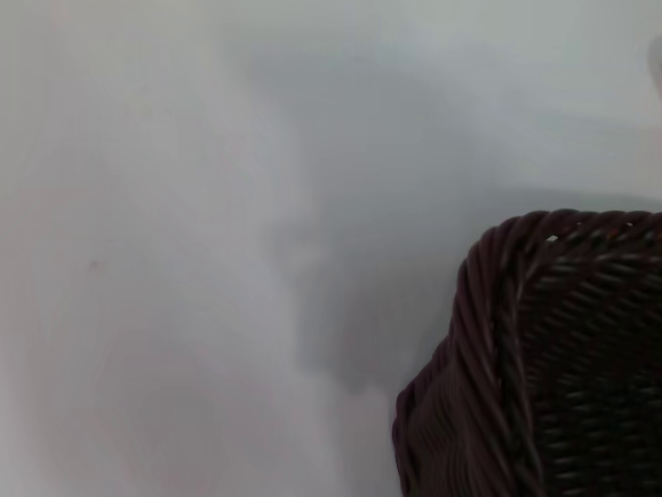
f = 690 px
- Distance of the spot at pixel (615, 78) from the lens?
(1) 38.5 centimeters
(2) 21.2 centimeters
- 1
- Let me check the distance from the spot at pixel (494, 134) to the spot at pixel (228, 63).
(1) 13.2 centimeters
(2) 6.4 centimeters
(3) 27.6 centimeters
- 1
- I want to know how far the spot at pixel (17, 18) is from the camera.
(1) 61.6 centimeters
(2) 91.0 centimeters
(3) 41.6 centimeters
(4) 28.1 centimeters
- 4
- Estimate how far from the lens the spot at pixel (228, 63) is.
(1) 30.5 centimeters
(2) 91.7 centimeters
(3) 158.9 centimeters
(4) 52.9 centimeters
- 1
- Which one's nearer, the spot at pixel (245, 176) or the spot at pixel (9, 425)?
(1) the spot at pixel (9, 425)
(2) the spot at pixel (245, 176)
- 1
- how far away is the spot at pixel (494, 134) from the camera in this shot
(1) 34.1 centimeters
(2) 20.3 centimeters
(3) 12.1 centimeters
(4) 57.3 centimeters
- 1
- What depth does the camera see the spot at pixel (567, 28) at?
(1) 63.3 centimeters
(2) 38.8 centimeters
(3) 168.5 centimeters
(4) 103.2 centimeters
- 2
